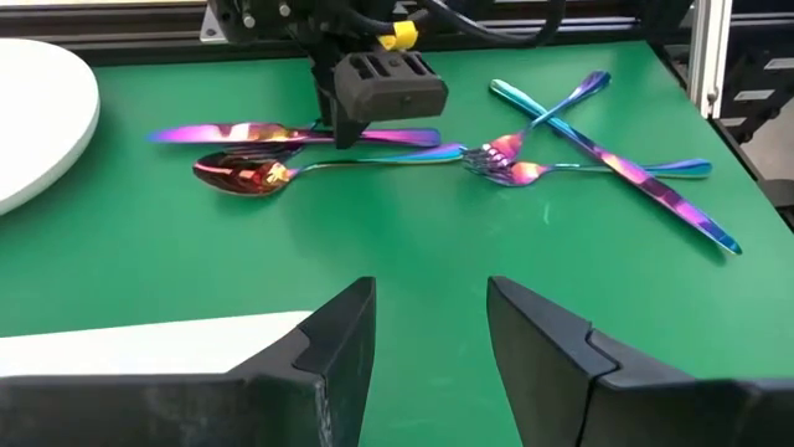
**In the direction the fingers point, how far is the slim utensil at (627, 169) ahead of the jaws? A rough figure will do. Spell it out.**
twenty-one centimetres

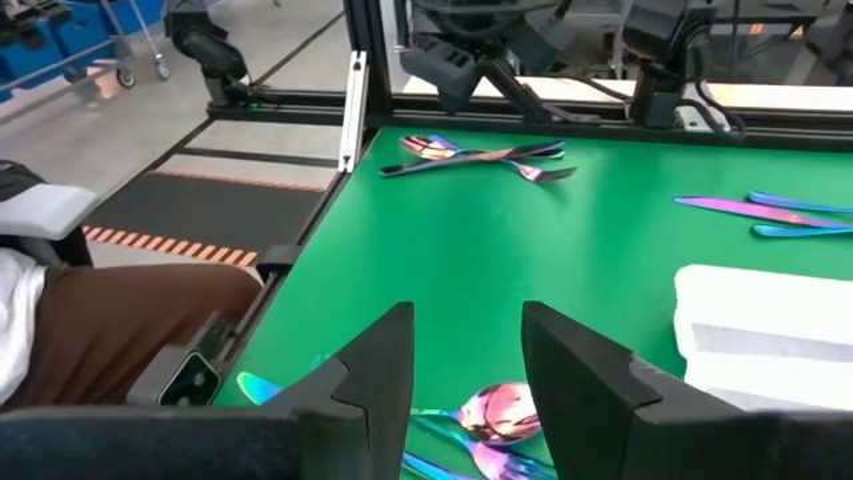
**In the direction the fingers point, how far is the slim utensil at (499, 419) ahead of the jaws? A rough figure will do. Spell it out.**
thirteen centimetres

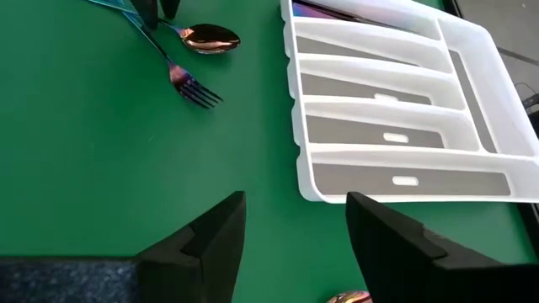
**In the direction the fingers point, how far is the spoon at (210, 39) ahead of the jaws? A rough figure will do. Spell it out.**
twenty-one centimetres

